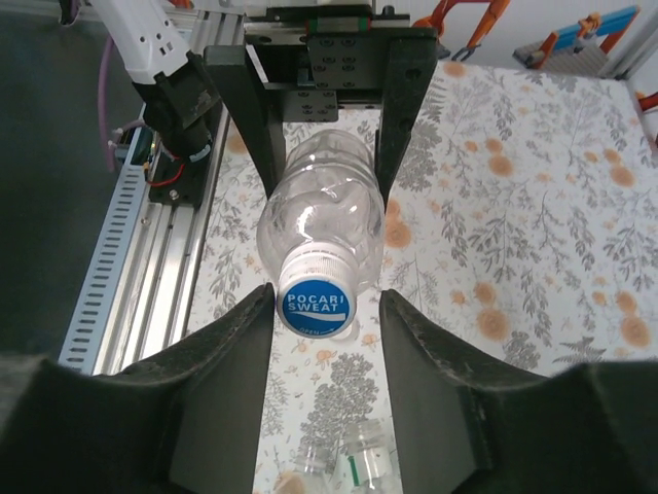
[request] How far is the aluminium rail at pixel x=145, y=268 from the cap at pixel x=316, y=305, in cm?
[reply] Approx. 43.2 cm
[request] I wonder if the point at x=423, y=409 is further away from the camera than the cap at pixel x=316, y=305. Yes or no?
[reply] No
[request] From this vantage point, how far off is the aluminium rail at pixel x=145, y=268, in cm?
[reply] Approx. 50.8 cm
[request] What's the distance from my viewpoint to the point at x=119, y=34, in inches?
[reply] Approx. 16.4 in
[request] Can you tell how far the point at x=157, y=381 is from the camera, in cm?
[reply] Approx. 6.4 cm
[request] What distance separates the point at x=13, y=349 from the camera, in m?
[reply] Approx. 0.452 m
